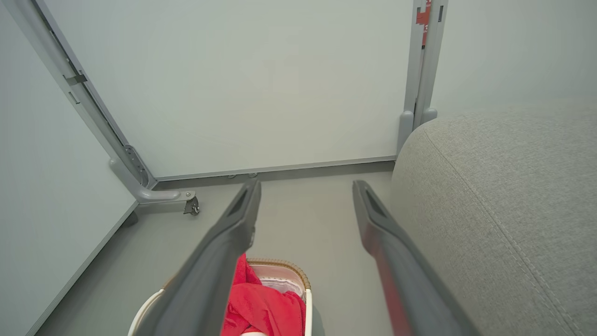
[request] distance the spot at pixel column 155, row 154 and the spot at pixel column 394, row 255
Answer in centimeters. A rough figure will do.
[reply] 95 cm
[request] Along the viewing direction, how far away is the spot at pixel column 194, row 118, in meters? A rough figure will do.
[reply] 0.74 m
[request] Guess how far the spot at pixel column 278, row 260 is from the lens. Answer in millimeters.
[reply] 439 mm
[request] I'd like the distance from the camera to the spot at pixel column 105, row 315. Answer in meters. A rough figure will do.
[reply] 0.56 m
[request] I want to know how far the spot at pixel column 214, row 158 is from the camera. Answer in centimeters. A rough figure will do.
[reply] 83 cm
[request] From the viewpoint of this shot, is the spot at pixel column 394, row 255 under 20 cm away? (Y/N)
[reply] Y
